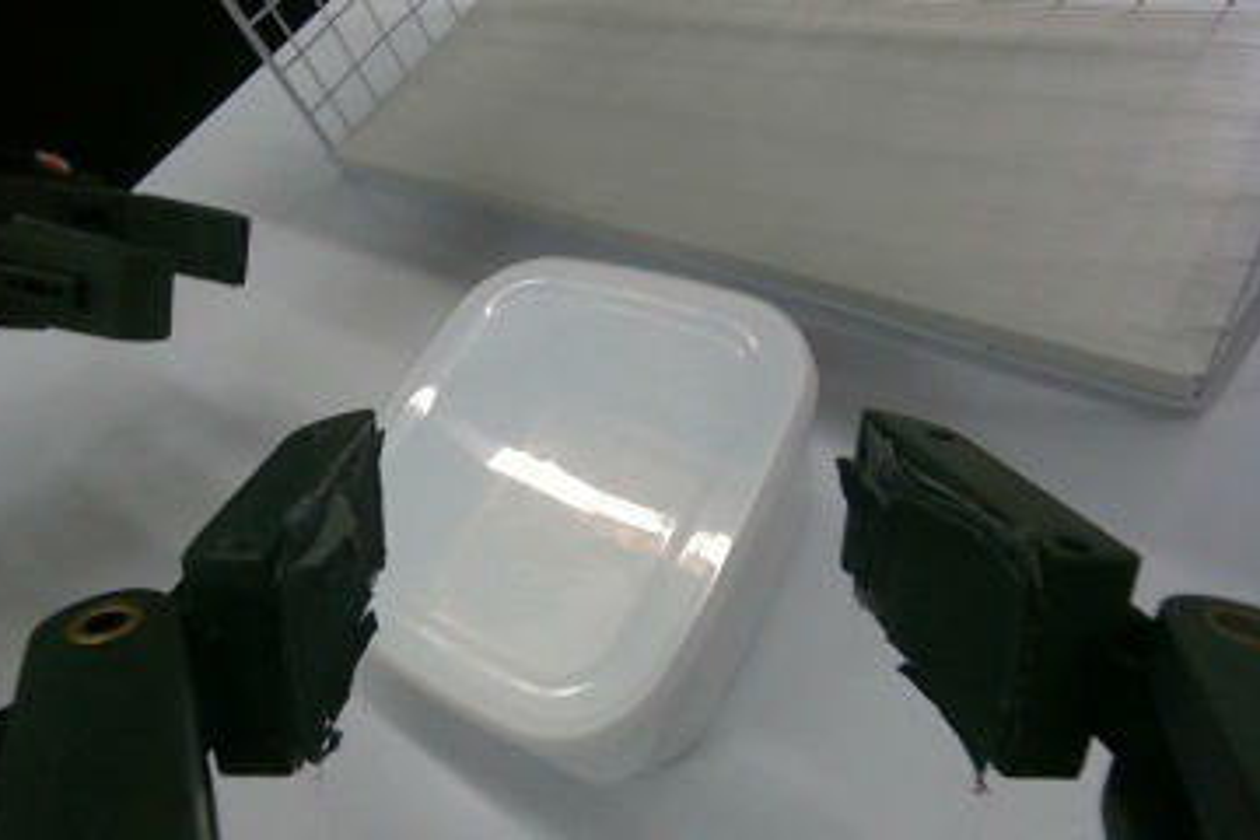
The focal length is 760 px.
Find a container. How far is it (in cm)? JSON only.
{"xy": [600, 456], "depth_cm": 19.1}
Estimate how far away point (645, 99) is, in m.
0.344
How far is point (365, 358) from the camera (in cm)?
33.9
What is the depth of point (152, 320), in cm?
18.9
